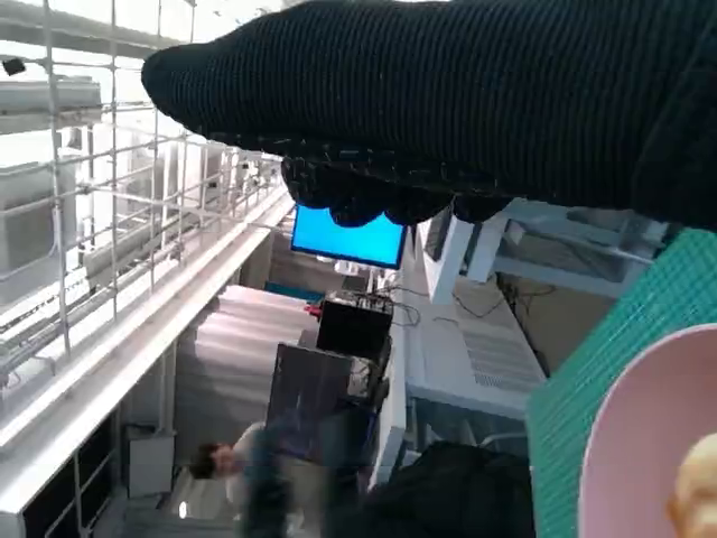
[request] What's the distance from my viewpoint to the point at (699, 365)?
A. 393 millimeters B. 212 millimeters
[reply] B
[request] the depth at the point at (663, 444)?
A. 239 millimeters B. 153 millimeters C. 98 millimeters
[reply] A
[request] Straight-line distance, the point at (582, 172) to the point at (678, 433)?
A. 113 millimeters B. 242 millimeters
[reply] B
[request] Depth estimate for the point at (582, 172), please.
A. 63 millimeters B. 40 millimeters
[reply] A
